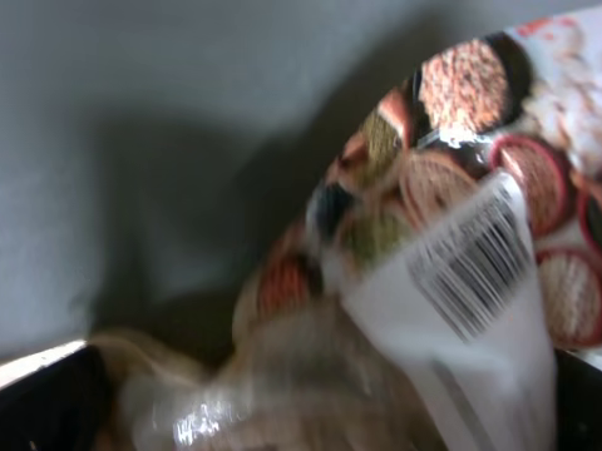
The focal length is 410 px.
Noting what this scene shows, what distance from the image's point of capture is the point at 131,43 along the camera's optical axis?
96 millimetres

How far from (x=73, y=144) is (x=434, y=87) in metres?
0.084

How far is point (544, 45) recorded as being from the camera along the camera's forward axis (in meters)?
0.081

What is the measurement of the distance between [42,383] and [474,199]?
0.282ft

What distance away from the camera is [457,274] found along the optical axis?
6.8 centimetres

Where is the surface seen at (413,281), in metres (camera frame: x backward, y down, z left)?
(-0.068, 0.009, -0.019)

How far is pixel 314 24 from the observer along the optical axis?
102 millimetres

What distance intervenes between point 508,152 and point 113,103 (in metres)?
0.089

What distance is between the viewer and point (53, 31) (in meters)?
0.093

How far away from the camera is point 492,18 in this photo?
11.0cm

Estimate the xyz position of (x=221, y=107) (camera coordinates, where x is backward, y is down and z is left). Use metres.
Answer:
(-0.103, -0.030, 0.020)

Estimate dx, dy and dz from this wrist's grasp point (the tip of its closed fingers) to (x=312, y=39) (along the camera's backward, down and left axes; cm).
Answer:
(-0.8, -8.1, 0.0)

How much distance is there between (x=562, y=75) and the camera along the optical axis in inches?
3.15

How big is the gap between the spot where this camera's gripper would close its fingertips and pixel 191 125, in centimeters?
6.6

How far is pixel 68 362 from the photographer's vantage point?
8.3cm

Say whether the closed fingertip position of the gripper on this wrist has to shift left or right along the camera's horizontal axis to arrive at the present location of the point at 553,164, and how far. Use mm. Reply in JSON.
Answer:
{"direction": "right", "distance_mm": 48}

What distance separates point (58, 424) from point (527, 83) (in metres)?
0.115

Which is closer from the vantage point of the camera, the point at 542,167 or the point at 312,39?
the point at 542,167

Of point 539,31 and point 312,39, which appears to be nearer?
point 539,31

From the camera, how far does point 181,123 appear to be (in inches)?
4.00

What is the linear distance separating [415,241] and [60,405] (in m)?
0.074

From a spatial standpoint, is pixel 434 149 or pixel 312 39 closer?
pixel 434 149

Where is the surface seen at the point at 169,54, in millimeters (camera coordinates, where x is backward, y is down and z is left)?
(-98, -41, 31)

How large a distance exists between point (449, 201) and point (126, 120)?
77mm
